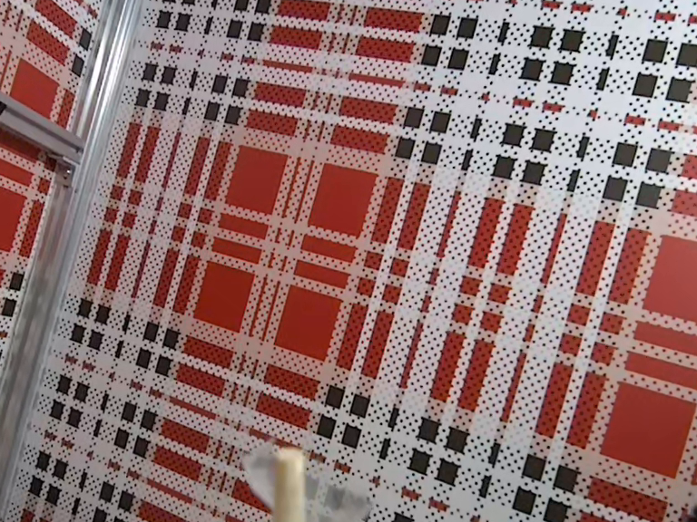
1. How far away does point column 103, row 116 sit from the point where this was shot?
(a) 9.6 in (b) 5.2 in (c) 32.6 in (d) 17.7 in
c
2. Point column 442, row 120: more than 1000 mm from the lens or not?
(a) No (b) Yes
a
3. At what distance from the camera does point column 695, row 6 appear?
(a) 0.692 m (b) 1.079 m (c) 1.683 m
a
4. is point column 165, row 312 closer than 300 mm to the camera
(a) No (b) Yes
a
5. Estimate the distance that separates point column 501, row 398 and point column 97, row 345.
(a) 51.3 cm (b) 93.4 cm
a
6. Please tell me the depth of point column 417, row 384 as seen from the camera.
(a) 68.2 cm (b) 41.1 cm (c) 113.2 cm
a
